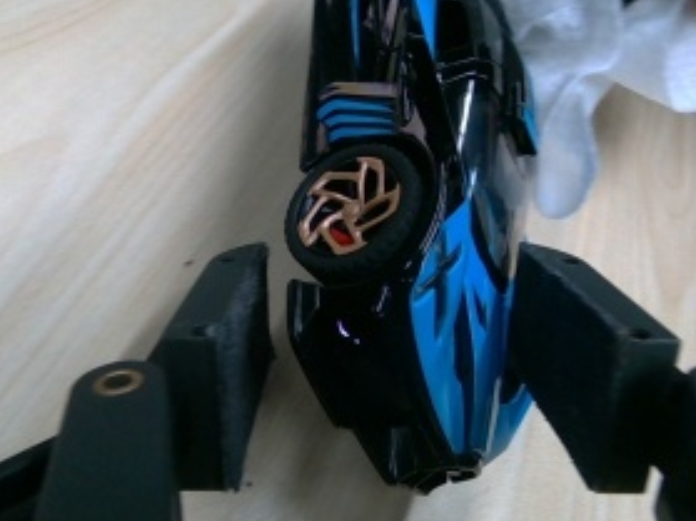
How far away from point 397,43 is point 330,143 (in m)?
0.020

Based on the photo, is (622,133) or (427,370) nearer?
(427,370)

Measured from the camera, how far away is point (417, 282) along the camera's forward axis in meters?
0.076

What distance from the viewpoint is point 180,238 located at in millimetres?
124

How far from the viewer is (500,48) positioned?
0.091 meters

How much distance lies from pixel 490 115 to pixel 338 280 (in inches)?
1.45

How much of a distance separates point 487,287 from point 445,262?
11 millimetres

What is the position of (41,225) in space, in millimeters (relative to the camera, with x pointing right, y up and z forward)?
(-66, 8, 115)

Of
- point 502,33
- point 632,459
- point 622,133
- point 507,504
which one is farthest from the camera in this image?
point 622,133

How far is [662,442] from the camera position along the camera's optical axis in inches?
2.78

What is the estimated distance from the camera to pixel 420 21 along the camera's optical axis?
0.289 feet

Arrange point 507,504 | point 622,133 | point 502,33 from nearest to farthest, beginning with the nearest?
point 502,33, point 507,504, point 622,133

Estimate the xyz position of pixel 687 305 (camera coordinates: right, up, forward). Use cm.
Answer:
(10.4, -1.4, 16.6)

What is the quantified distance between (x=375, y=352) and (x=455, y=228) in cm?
2.2

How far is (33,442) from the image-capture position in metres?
0.096

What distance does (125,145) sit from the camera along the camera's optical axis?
13.1 centimetres

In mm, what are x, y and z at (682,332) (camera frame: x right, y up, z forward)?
(99, -21, 160)

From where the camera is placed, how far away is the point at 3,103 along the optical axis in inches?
4.98

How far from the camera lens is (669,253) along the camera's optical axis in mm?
176

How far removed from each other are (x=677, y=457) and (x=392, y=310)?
39 millimetres

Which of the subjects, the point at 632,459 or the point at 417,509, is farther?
the point at 417,509

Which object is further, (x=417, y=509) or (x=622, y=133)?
(x=622, y=133)
